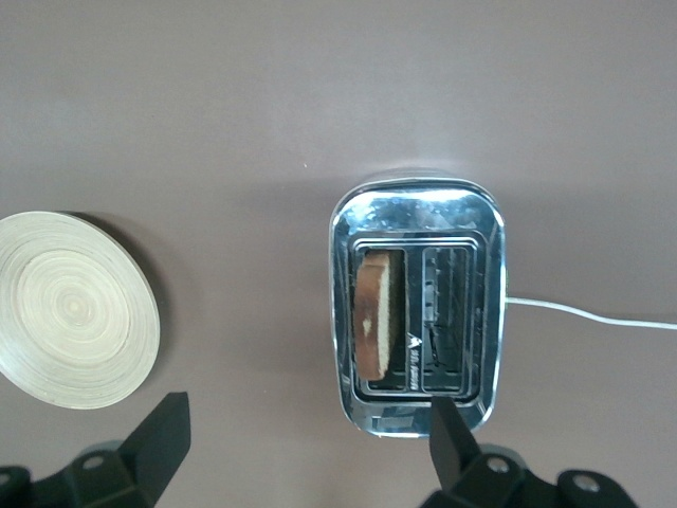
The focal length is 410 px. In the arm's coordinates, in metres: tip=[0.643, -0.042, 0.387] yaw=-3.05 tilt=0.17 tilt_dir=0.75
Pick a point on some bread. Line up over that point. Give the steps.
Bread: pixel (379, 285)
Spot straight below the gripper: (353, 284)
Error right in the image ≈ 0.020 m
Error up in the image ≈ 0.001 m
Image right, in the arm's axes = (cos(yaw), sin(yaw)) = (cos(-3.05), sin(-3.05)) = (-0.996, -0.091)
Image up, in the arm's axes = (-sin(yaw), cos(yaw)) = (0.091, -0.996)
Move = error right × image right + error up × image up = 0.020 × (-0.996, -0.091) + 0.001 × (0.091, -0.996) = (-0.020, -0.003) m
Target = tip + move = (0.643, -0.042) + (-0.020, -0.003) = (0.623, -0.045) m
Length of the move = √((-0.020)² + (-0.003)²) = 0.02022 m
Lined up before moving (within 0.02 m)? 0.02022 ≥ 0.02, so no
